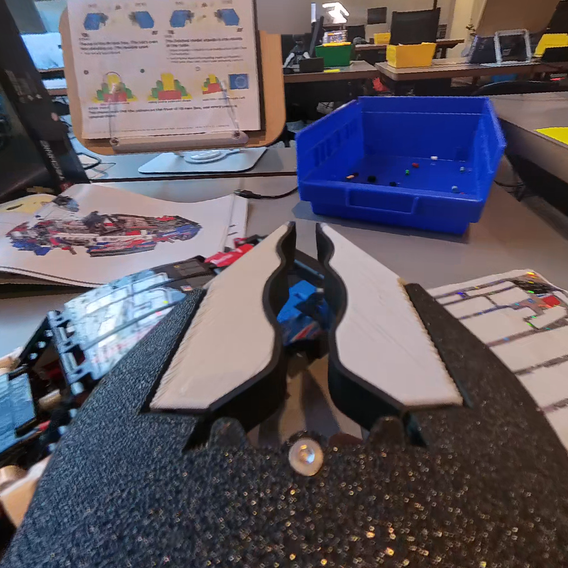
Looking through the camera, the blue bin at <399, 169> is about 49.7 cm away.
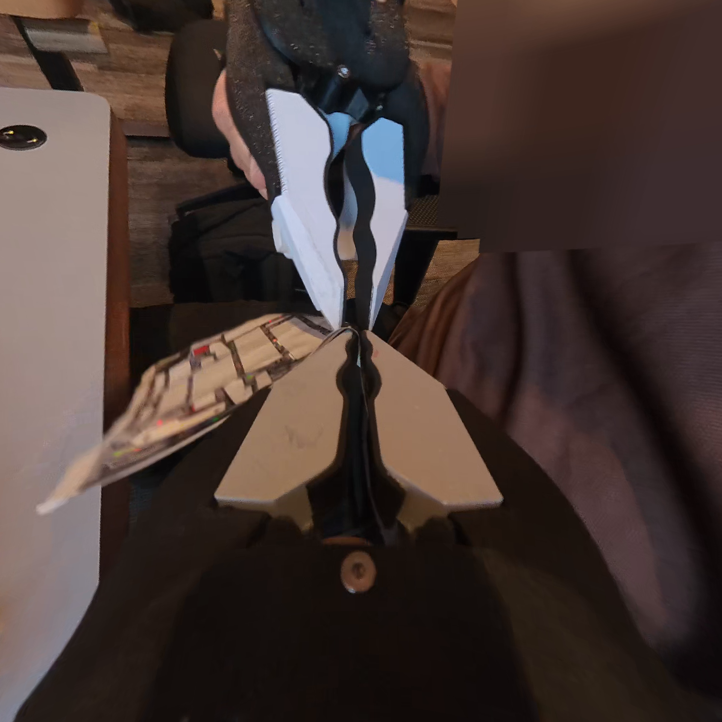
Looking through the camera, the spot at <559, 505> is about 6.4 cm away.
